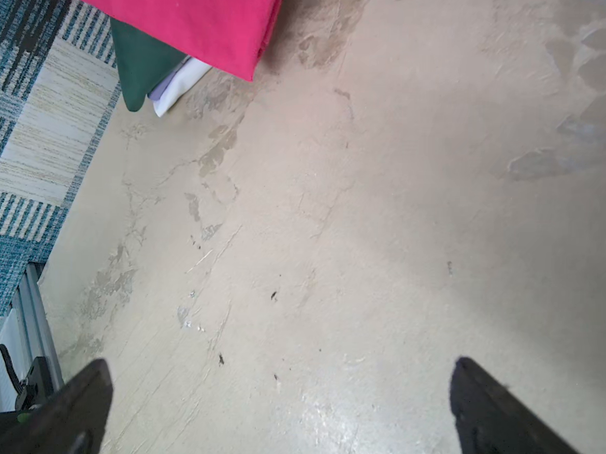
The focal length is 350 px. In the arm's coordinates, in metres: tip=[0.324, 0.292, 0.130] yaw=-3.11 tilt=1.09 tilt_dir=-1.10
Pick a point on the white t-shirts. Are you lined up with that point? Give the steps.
White t-shirts: pixel (184, 86)
Spot straight below the gripper: (421, 371)
Error right in the image ~ -0.214 m
Error up in the image ~ 0.275 m
Image right, in the arm's axes = (cos(yaw), sin(yaw)) = (cos(-3.11), sin(-3.11)) = (-1.000, -0.032)
Image up, in the arm's axes = (-sin(yaw), cos(yaw)) = (0.032, -1.000)
Move = error right * image right + error up * image up = -0.214 * (-1.000, -0.032) + 0.275 * (0.032, -1.000) = (0.223, -0.268) m
New position = tip + move = (0.324, 0.292) + (0.223, -0.268) = (0.547, 0.024) m
Distance to move = sqrt(0.223**2 + (-0.268)**2) = 0.349 m
Lined up (within 0.02 m)? 0.349 >= 0.02, so no
